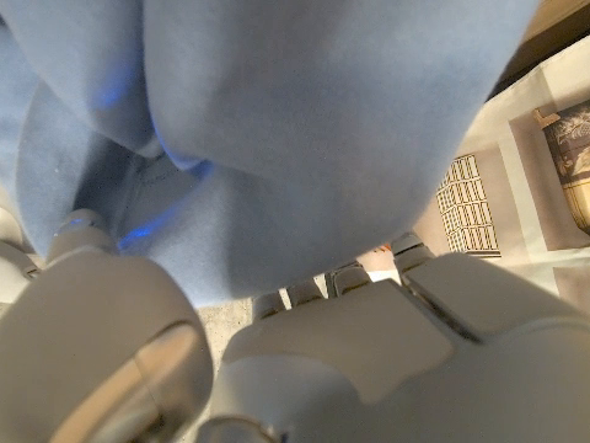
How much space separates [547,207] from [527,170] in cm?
4.3

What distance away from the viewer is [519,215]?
366 mm

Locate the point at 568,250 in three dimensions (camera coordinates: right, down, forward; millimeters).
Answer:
(281, 29, 328)

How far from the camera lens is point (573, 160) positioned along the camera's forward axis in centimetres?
31.8

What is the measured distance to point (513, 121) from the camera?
1.180 ft

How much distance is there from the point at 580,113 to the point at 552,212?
9.1 cm

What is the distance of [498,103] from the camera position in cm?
36.9

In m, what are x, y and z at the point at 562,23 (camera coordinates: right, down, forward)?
(0.266, -0.183, 0.324)

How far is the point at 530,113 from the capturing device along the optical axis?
1.129ft

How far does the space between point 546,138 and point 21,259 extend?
554mm

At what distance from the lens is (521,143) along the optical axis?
1.165 ft

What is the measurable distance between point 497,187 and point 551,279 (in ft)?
0.363

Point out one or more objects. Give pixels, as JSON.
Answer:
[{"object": "blue fabric", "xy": [275, 123]}]

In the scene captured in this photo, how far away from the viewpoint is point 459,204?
0.428 metres

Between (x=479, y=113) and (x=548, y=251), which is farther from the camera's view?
(x=479, y=113)

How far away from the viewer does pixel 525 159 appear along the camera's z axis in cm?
35.4
